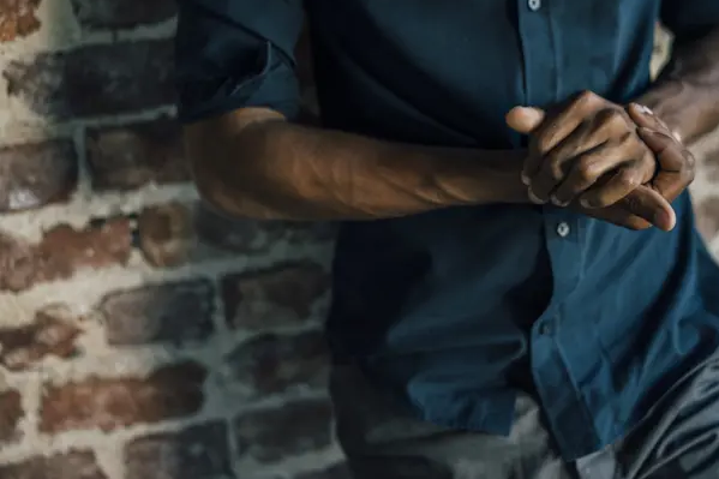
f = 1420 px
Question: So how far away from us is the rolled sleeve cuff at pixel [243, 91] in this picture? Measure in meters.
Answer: 1.436 m

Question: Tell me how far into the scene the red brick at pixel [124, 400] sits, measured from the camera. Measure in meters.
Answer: 1.736 m

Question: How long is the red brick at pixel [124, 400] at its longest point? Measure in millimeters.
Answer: 201 mm

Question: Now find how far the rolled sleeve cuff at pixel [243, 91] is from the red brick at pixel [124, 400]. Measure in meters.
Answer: 0.497 m

